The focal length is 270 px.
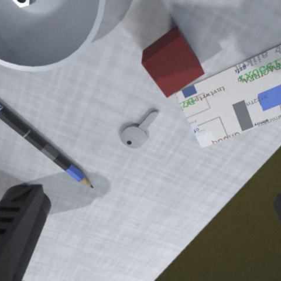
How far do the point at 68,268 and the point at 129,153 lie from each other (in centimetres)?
19.1

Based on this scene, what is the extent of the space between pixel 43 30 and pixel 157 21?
0.070 m

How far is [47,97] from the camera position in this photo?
0.200 metres

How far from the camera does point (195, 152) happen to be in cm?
22.3

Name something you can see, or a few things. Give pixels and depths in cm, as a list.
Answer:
- card (249,94): 19.1 cm
- pencil (18,126): 20.6 cm
- key (137,132): 20.9 cm
- cube (171,62): 15.5 cm

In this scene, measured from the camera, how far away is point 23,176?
245mm

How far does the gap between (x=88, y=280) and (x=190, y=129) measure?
249mm

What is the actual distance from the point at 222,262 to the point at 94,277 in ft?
4.555

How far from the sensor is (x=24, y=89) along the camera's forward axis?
0.197m

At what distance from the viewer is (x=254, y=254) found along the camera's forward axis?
1.467m

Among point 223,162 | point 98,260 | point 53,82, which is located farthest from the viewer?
point 98,260

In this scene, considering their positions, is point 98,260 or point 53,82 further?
point 98,260

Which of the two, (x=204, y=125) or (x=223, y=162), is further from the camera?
(x=223, y=162)

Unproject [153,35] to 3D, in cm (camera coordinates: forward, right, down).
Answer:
(17.2, 0.8, -6.7)

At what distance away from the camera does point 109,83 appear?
19.2cm

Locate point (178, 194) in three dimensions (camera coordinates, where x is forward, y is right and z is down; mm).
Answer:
(251, 35, 50)

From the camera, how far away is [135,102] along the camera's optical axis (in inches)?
7.85

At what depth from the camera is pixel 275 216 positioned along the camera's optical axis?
1292 millimetres
